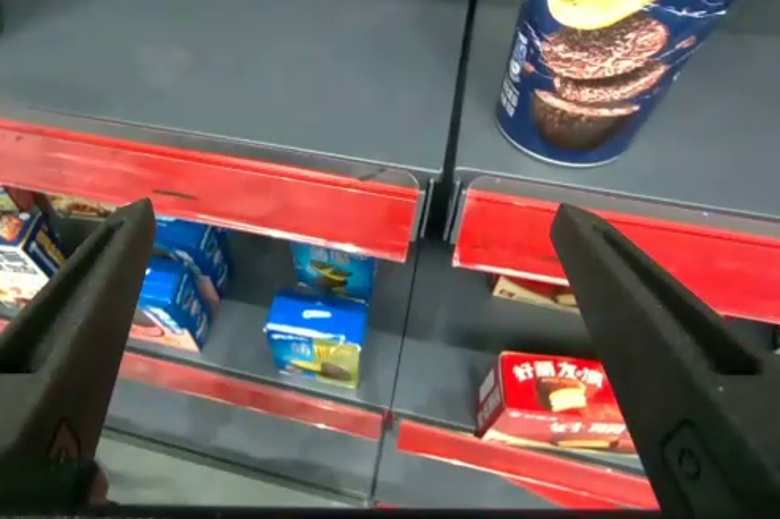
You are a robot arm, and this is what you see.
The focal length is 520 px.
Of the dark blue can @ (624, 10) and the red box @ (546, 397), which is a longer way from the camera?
Probably the red box.

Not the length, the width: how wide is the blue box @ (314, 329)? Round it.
roughly 10 cm

